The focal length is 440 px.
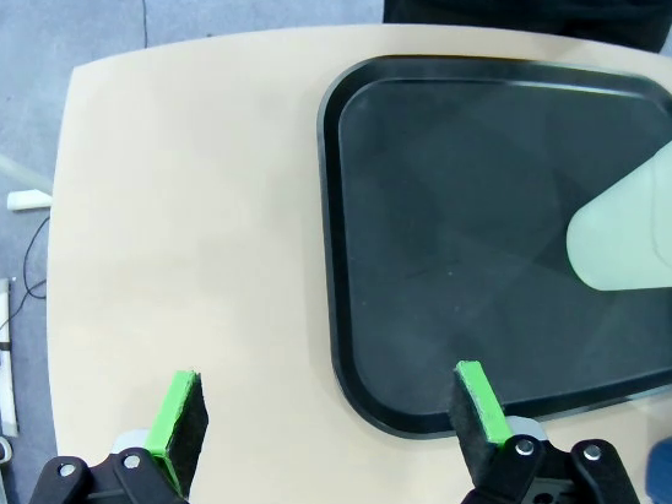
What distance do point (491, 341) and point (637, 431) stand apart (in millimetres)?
159

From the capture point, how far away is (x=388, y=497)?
270 millimetres

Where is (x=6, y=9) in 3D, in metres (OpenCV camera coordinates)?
(-1.483, -1.108, 1.384)

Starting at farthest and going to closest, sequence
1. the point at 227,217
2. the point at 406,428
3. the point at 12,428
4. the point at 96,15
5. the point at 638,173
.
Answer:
the point at 96,15 → the point at 12,428 → the point at 227,217 → the point at 406,428 → the point at 638,173

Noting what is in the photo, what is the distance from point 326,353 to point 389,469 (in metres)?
0.091

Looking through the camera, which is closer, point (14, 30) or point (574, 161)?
point (574, 161)

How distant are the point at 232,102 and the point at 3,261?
4.368 feet

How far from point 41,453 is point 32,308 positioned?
46.3 centimetres

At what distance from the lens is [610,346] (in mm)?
283

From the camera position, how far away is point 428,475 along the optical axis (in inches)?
10.74

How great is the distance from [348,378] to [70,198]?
249 mm

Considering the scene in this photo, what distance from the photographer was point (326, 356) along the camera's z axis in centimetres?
28.6

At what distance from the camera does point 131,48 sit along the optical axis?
1.309 metres

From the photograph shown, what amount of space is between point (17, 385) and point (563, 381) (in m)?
1.465

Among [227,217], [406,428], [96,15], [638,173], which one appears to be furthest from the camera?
[96,15]

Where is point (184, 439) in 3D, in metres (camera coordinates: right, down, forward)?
(-0.042, 0.052, 0.111)

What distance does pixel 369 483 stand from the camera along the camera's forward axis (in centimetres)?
27.2

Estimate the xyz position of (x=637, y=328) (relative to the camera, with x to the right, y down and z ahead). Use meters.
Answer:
(0.234, 0.058, 0.286)

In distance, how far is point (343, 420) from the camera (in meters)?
0.279

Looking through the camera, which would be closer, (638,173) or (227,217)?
(638,173)

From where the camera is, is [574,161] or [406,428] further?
[574,161]

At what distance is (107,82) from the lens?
1.045 feet

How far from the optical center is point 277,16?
1.317 meters
